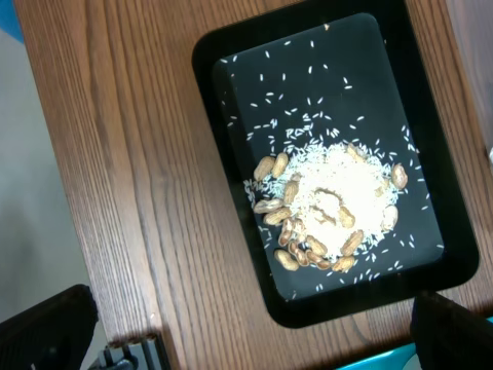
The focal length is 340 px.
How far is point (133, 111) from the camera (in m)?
0.335
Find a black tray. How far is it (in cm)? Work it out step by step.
Location: (437, 266)
Edges: (230, 188), (440, 125)
Apparent size = √((440 - 230)² + (188 - 125)²) = 219 px
Real size ≈ 19.2 cm
Depth = focal length × real size / apparent size = 340 × 19.2 / 219 = 29.8 cm
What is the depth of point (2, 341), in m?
0.062
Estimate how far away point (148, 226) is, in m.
0.339
